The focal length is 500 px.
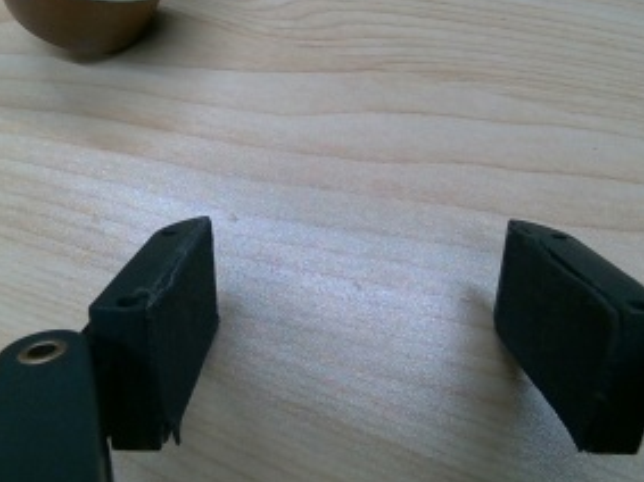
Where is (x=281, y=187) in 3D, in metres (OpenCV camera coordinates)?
(-0.010, -0.013, 0.123)

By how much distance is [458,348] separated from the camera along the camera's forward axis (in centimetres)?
10.4

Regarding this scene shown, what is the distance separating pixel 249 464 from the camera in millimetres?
92

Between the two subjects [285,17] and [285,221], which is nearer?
[285,221]

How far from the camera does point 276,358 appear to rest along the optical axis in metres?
0.10

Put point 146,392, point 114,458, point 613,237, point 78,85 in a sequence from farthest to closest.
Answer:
1. point 78,85
2. point 613,237
3. point 114,458
4. point 146,392

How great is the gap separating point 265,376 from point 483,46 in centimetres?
11.5

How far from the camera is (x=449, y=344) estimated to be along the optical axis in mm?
104

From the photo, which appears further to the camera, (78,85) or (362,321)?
(78,85)

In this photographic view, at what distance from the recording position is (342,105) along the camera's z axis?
13.6cm

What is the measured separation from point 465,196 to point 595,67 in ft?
0.21

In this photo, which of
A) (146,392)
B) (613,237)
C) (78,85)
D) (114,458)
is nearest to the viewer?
(146,392)

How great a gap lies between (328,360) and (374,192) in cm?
4.3

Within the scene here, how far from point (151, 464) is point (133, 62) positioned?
0.11m

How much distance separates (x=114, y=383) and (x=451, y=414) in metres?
0.06

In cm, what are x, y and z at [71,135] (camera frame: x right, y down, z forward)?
(-6.6, -2.8, 13.0)

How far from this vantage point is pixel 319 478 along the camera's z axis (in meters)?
0.09

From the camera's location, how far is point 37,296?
10.8cm

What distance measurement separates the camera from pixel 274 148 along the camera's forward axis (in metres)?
0.13

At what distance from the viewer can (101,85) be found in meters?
0.14

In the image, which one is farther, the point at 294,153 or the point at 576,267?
the point at 294,153

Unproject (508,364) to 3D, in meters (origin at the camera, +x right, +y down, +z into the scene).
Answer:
(0.038, 0.026, 0.102)

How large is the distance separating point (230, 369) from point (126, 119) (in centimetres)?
7.5
